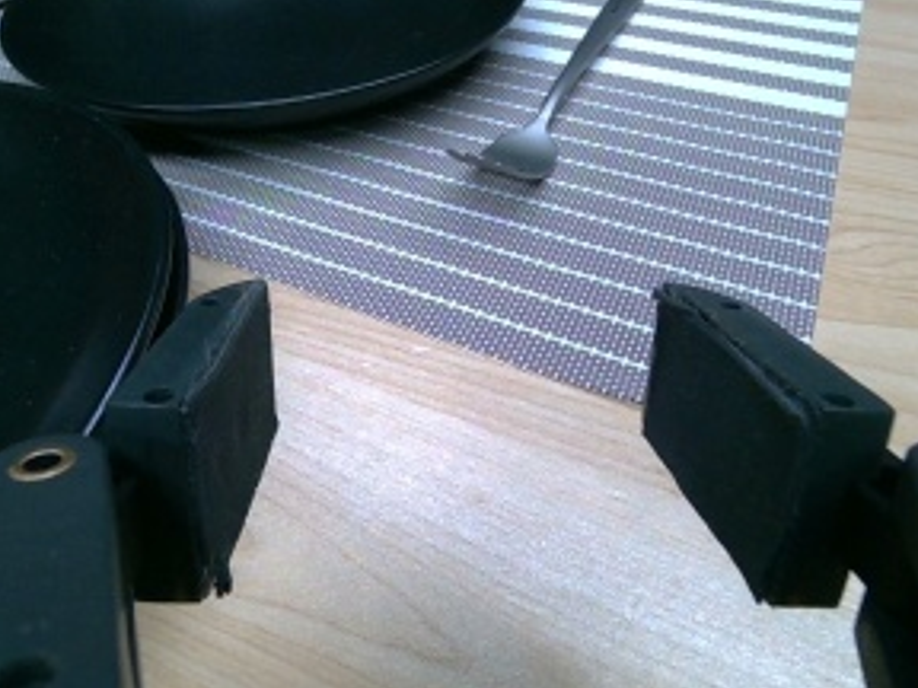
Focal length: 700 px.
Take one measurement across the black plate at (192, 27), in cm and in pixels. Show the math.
Actual size: about 19.2 cm
Edge pixels: (1, 27), (502, 27)
Apparent size = 502 - 1 = 501 px
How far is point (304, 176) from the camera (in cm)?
23.3
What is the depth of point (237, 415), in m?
0.085
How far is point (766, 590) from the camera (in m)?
0.077
